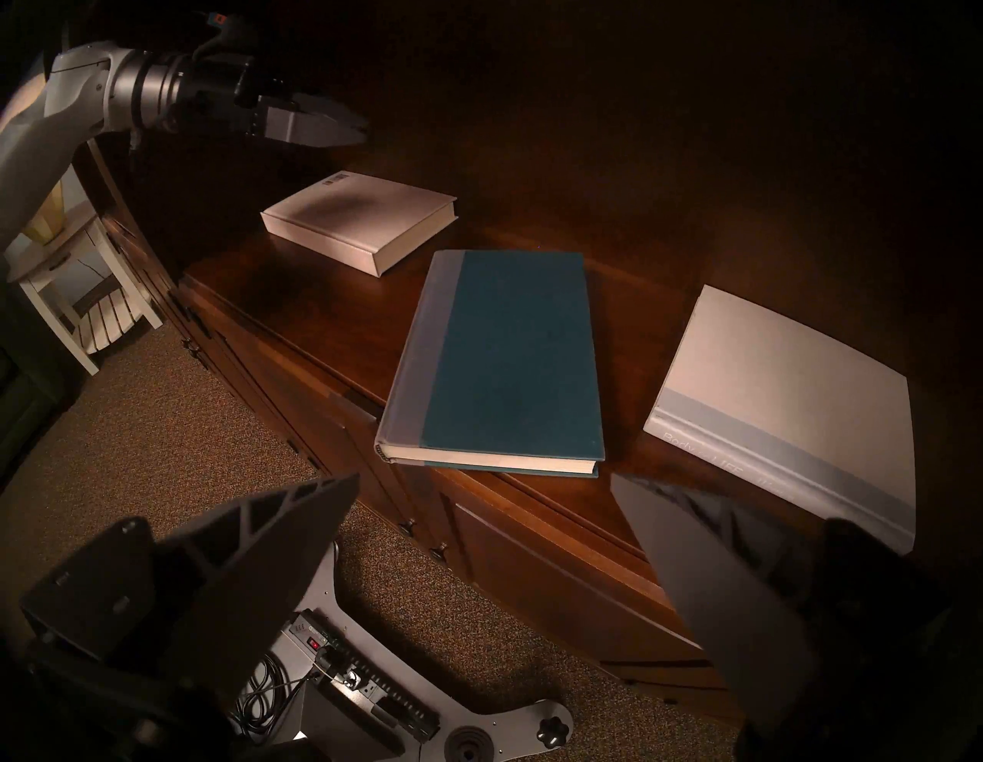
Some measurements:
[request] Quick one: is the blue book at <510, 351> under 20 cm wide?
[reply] Yes.
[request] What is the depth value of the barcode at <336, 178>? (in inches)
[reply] I'd estimate 21.6 in.
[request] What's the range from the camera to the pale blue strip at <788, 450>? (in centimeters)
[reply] I'd say 25.2 cm.
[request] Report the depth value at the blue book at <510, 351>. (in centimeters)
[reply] I'd say 30.8 cm.
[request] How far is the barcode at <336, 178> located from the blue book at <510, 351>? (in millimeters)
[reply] That's roughly 454 mm.
